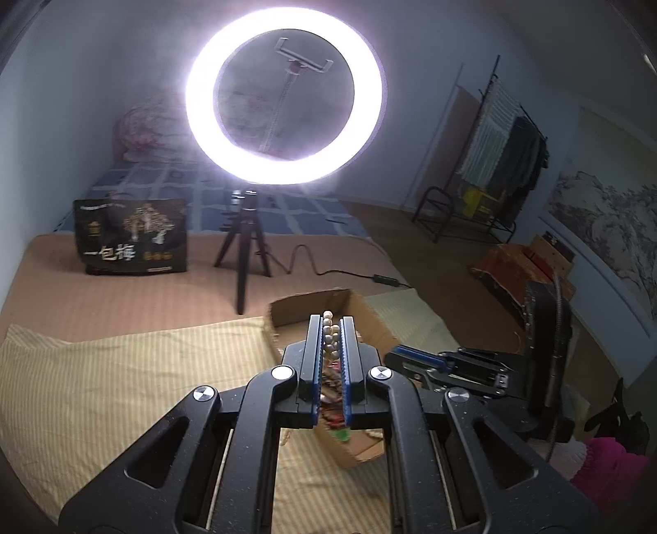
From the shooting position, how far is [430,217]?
7.778 feet

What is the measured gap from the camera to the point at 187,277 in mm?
431

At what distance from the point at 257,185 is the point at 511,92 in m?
2.35

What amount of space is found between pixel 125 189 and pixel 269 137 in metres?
0.68

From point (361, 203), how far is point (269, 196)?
1328mm

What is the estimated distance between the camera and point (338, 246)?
0.69 meters

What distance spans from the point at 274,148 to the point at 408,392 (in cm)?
33.5

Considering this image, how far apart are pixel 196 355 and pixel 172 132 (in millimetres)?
950

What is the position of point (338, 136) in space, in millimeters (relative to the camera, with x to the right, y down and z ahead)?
(12, -165, 315)

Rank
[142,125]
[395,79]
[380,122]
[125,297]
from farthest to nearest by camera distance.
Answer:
[395,79] > [142,125] > [125,297] > [380,122]

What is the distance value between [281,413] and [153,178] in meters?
0.97

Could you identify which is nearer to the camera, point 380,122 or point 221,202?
point 380,122

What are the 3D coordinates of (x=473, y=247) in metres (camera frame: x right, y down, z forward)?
(1.391, -0.118, 2.168)

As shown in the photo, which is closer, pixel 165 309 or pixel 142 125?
pixel 165 309

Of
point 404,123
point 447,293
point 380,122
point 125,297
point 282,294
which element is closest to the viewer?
point 380,122

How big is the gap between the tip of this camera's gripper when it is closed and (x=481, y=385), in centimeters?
13.1

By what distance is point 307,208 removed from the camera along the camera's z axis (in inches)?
34.35

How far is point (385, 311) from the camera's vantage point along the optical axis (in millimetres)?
520

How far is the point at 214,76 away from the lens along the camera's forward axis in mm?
238

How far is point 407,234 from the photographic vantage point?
1846 millimetres

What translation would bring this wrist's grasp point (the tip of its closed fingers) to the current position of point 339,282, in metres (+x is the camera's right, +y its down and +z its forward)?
(0.023, 0.018, 0.436)

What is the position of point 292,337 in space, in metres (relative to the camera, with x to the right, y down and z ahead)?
(-0.060, 0.127, 0.393)

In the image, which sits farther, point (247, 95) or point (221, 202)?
point (247, 95)

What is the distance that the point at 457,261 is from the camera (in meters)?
1.75

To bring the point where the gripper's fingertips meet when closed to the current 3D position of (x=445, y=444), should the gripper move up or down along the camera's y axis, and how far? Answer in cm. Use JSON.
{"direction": "down", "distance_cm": 2.0}

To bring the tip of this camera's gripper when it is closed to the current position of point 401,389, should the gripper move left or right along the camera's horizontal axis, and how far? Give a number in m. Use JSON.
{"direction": "right", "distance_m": 0.023}

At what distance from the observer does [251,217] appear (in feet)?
1.26
